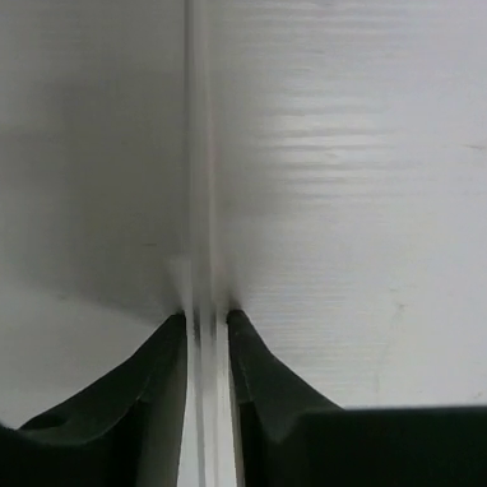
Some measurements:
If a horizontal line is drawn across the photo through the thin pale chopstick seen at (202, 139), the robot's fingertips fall below it.
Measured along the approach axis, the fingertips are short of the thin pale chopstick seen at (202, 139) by 10 millimetres.
